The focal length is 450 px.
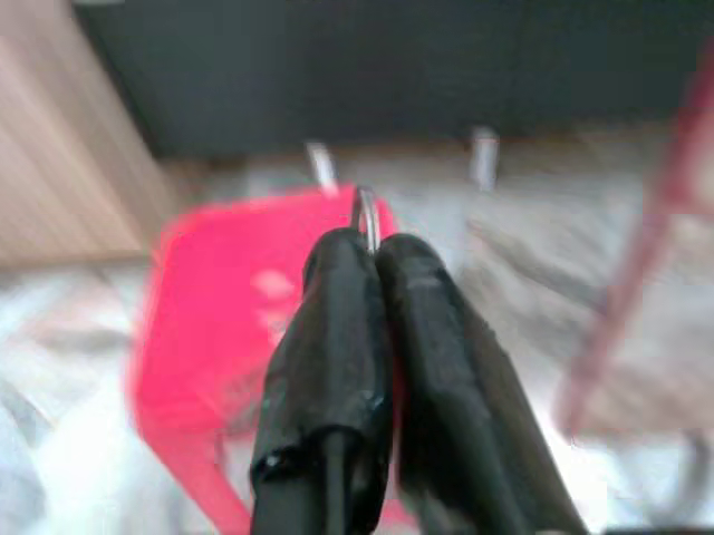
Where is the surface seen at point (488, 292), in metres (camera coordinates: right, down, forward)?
(0.287, 0.062, 0.958)

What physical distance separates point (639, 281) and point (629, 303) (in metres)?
0.02

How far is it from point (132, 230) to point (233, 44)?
0.45m

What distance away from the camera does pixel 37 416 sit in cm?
90.0

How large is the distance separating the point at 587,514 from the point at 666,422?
31.1 cm

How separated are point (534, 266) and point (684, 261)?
0.73 m

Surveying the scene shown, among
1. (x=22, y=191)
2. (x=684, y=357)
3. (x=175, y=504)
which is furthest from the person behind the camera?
(x=22, y=191)

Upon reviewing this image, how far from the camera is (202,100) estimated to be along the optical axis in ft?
3.01

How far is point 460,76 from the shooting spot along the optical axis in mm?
871

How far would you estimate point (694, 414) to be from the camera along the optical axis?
17.20 inches

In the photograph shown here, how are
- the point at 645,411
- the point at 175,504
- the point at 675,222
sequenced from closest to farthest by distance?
1. the point at 675,222
2. the point at 645,411
3. the point at 175,504

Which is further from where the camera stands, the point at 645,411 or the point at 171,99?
the point at 171,99

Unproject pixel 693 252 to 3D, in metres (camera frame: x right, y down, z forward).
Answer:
(0.204, -0.007, 0.266)

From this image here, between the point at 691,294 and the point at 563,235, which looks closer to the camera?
the point at 691,294

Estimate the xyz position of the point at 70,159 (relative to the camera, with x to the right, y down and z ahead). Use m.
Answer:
(-0.527, -0.194, 0.835)

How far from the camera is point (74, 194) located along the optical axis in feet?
2.95

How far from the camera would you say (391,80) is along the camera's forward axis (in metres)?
0.88

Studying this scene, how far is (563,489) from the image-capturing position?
0.201ft

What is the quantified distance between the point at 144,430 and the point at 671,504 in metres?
0.75

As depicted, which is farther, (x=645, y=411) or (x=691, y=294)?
(x=645, y=411)

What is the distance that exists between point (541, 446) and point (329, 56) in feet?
2.92

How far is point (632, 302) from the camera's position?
12.06 inches

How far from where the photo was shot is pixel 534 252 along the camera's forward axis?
3.300 ft
